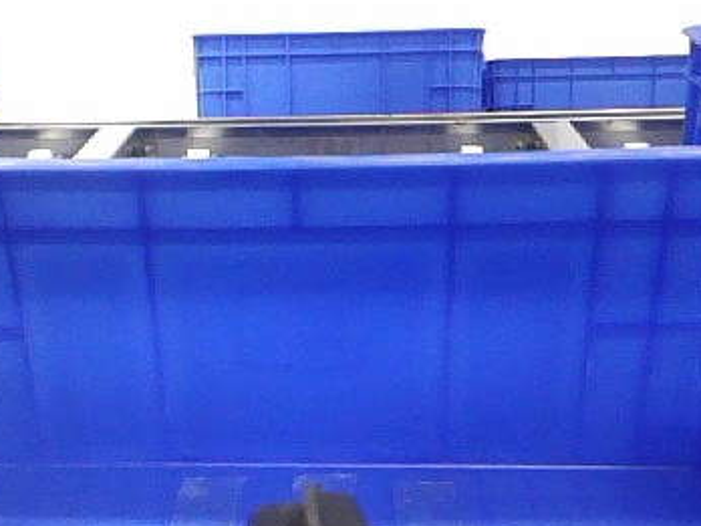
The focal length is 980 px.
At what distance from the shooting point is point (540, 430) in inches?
18.50

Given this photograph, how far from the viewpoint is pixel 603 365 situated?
45.7cm

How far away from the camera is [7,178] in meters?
0.429

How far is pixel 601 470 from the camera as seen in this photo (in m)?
0.474

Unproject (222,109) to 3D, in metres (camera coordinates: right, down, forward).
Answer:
(-0.177, -0.211, 1.366)

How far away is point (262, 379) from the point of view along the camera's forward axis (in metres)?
0.464

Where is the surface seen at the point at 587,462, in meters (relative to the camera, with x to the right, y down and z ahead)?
(0.113, 0.095, 0.475)

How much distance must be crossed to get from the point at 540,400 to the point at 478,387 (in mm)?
30

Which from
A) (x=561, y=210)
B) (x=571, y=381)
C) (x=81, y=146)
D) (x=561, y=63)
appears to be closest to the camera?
(x=561, y=210)

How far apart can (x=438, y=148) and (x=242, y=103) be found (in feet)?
1.347

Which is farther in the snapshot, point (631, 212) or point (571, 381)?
point (571, 381)

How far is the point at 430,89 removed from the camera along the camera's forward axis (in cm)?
136.7

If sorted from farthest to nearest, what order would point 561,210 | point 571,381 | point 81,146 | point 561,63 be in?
1. point 561,63
2. point 81,146
3. point 571,381
4. point 561,210

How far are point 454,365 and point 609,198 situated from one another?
0.101 m

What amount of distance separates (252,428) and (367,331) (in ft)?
0.252

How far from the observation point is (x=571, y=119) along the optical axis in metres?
1.051

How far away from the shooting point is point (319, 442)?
18.75 inches

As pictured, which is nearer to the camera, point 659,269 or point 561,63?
point 659,269

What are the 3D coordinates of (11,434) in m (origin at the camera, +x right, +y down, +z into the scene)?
(-0.167, 0.084, 0.475)

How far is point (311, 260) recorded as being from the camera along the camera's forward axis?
1.443ft

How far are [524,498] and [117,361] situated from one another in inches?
7.89

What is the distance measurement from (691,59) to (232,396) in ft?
1.357
